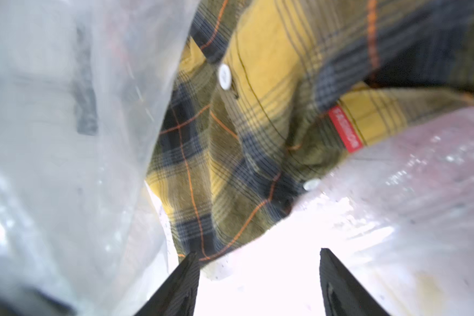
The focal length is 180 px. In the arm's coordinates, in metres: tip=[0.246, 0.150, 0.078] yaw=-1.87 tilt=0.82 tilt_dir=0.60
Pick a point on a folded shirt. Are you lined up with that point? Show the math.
Folded shirt: at (252, 123)
Where the gripper would land if it went straight down: (311, 225)
Offset right in the picture ~ -0.004 m
Offset up in the picture ~ 0.067 m
Picture right, in the arm's axes = (cos(yaw), sin(yaw)) = (cos(-1.87), sin(-1.87)) = (-0.295, -0.956)
Picture up, in the arm's axes = (-sin(yaw), cos(yaw)) = (0.956, -0.295)
Move = offset right * picture right + offset up * picture up = -0.004 * (-0.295, -0.956) + 0.067 * (0.956, -0.295) = (0.065, -0.016) m
Target = tip + move = (0.246, 0.150) + (0.065, -0.016) = (0.311, 0.134) m
Length of the move = sqrt(0.065**2 + (-0.016)**2) = 0.067 m
Lined up (within 0.02 m)? 0.067 >= 0.02, so no
